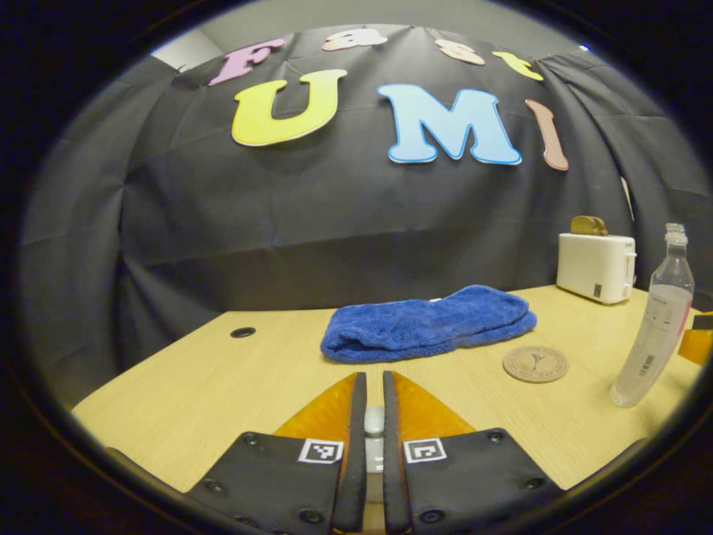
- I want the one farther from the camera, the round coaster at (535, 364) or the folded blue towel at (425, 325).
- the folded blue towel
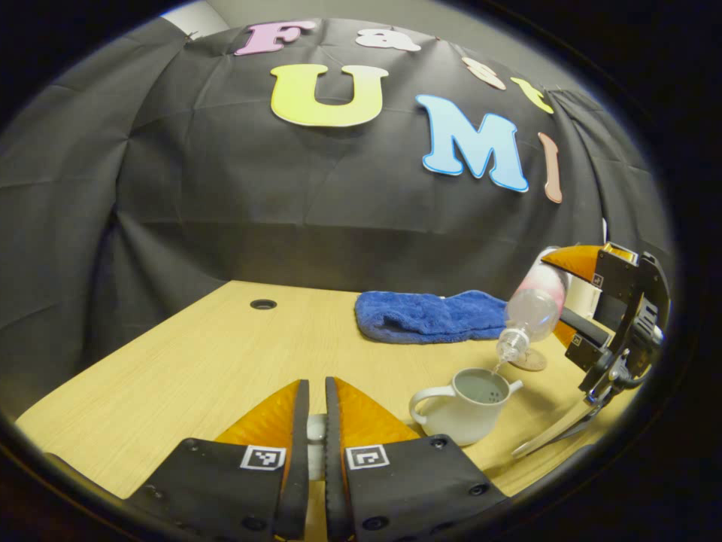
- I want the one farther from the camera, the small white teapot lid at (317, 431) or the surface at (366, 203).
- the surface at (366, 203)
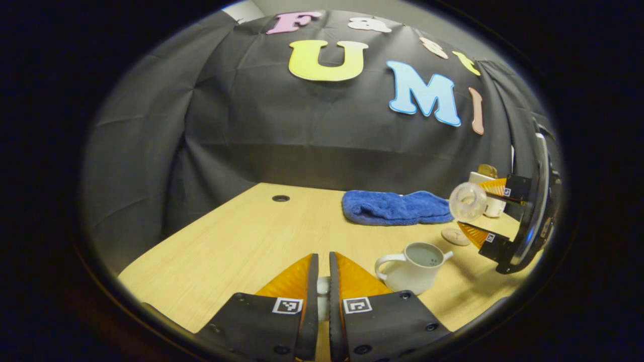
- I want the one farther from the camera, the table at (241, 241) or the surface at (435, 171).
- the surface at (435, 171)
